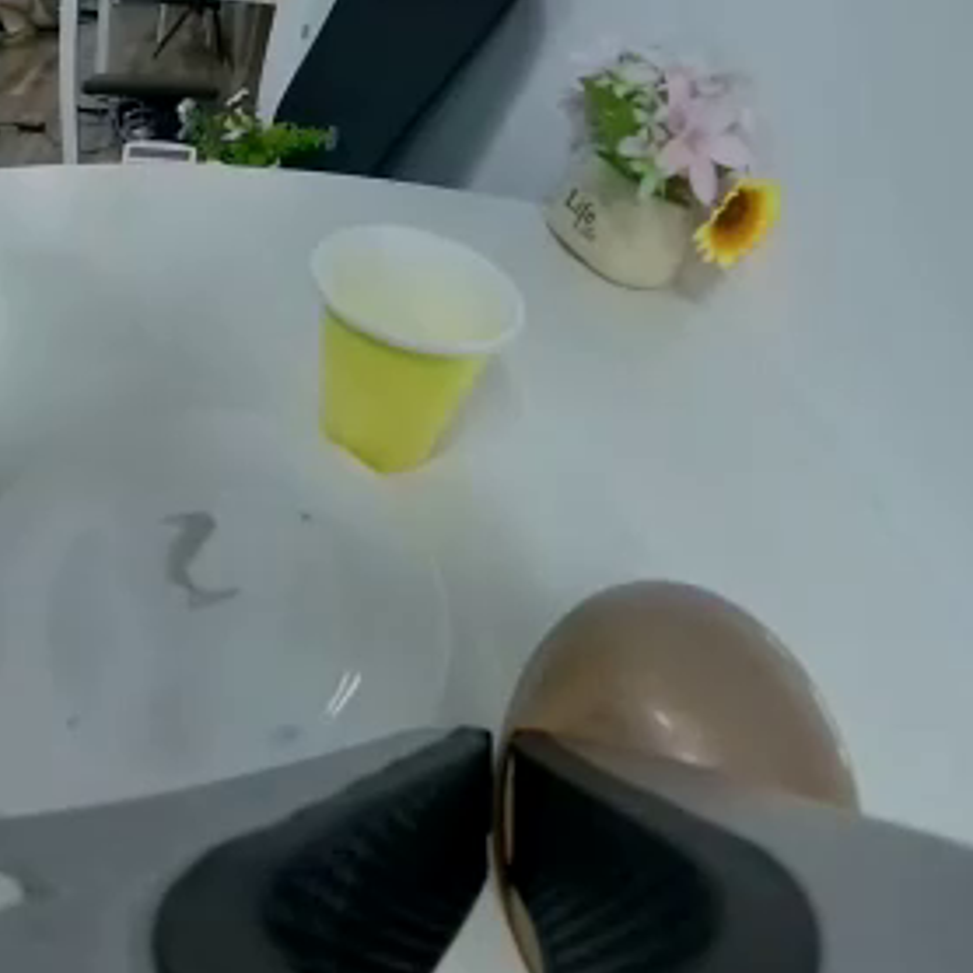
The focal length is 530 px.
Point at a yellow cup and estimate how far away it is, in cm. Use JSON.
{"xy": [418, 306], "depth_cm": 19.9}
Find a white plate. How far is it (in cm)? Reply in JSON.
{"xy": [201, 600], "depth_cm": 14.5}
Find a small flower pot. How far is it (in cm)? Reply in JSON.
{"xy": [635, 239], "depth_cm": 40.2}
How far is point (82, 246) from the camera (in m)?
0.225
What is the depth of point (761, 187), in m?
0.367
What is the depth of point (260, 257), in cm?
27.3
